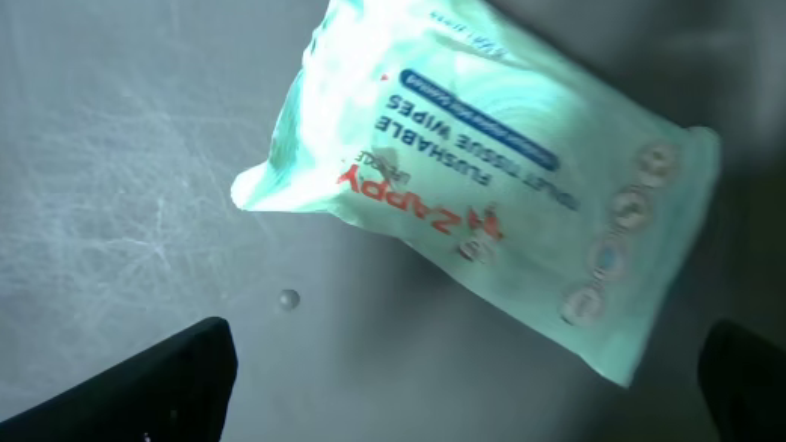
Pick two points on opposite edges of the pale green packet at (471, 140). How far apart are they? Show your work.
Physical span ≈ 12.8 cm
Edges: (304, 62), (691, 242)
Apparent span = √((691 - 304)² + (242 - 62)²) = 427 px
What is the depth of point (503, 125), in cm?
12.9
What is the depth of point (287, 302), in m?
0.148
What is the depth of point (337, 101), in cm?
12.1
